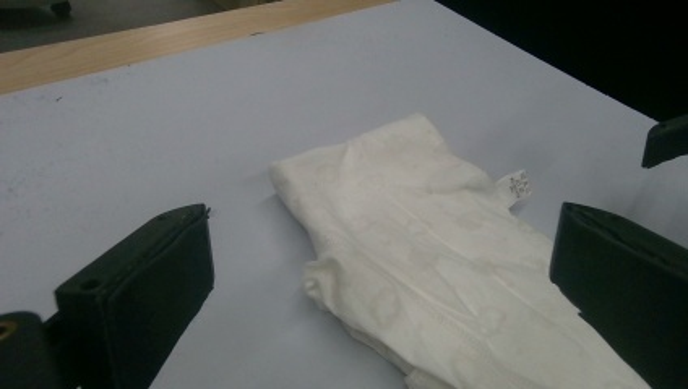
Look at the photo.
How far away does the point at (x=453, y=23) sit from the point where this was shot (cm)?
about 45.0 centimeters
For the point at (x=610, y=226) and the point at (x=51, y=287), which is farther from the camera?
the point at (x=51, y=287)
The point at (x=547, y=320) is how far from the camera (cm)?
about 17.6 centimeters
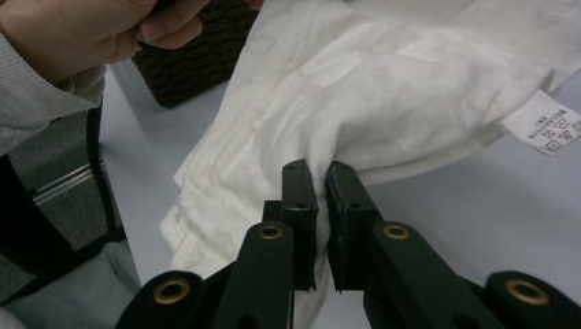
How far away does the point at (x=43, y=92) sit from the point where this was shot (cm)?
about 20.6 centimeters
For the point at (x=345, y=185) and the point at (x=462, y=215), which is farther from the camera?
the point at (x=462, y=215)
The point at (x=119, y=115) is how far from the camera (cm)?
about 34.5 centimeters
